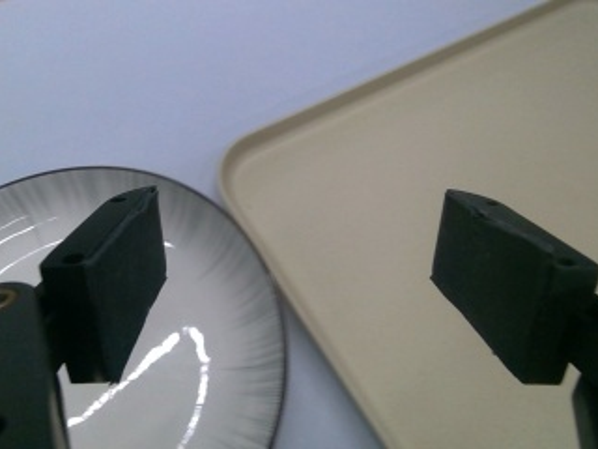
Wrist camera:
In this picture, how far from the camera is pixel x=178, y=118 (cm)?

25.5 centimetres

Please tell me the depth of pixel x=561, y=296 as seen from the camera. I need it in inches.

3.0 inches

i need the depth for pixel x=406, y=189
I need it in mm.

244 millimetres

